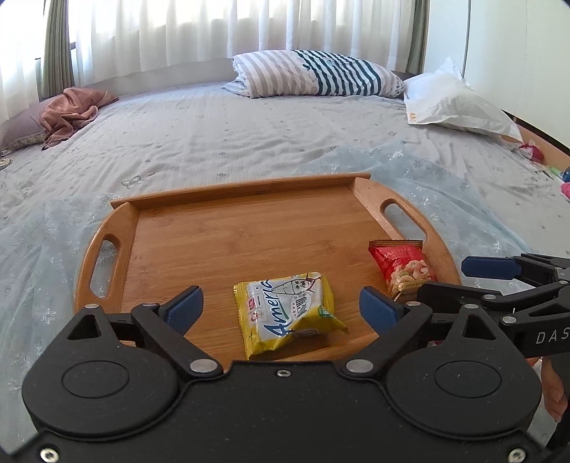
depth of the yellow-and-white snack packet @ [285, 313]:
0.19m
distance the yellow-and-white snack packet @ [285, 313] to the pale grey patterned bedsheet @ [213, 142]:
0.44m
camera range to the pale grey patterned bedsheet @ [213, 142]:
0.53m
the spot at [193, 105] vs the spot at [295, 145] nearer:
the spot at [295, 145]
